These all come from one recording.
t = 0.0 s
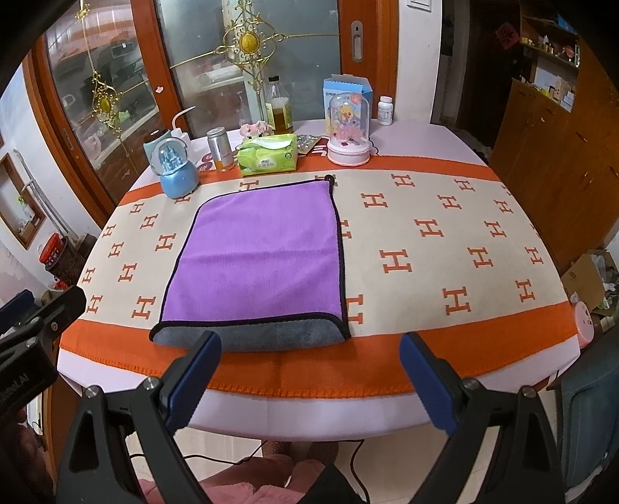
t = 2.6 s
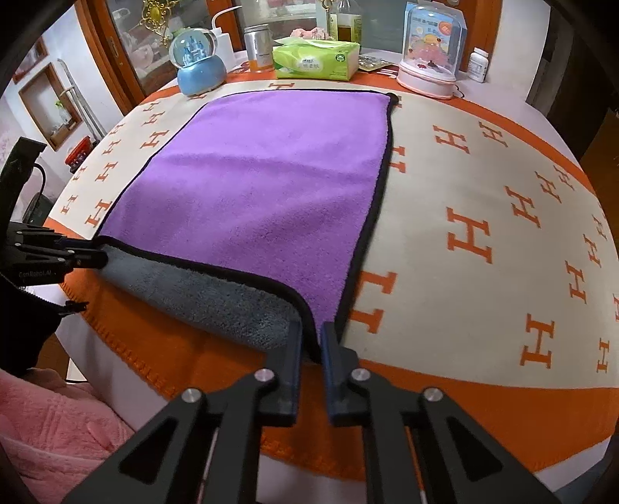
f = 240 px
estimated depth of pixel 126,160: 27.3 centimeters
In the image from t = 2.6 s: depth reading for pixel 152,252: 17.5 centimeters
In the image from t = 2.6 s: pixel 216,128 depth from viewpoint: 25.3 centimeters
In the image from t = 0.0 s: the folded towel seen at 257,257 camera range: 38.0 centimeters
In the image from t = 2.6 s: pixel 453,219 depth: 17.7 centimeters
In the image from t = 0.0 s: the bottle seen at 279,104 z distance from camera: 57.3 centimeters
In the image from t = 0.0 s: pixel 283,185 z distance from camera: 48.8 centimeters
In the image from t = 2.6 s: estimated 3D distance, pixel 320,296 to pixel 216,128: 25.6 centimeters
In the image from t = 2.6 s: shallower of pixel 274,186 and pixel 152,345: pixel 152,345
